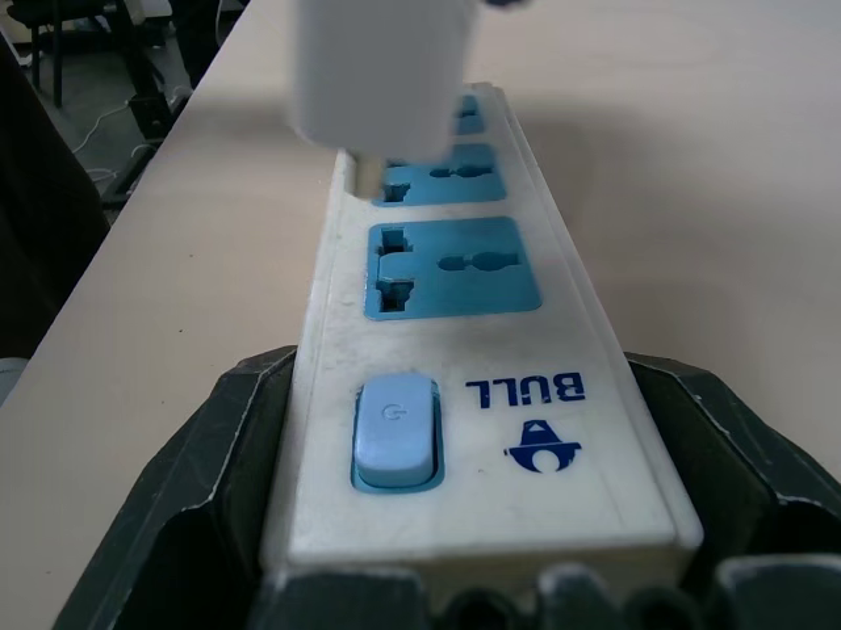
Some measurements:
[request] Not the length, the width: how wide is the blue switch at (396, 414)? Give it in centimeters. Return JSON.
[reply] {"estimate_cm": 1.1}
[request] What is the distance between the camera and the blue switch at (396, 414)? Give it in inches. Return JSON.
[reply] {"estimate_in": 2.8}
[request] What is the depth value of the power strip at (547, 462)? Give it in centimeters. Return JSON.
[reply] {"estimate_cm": 6.7}
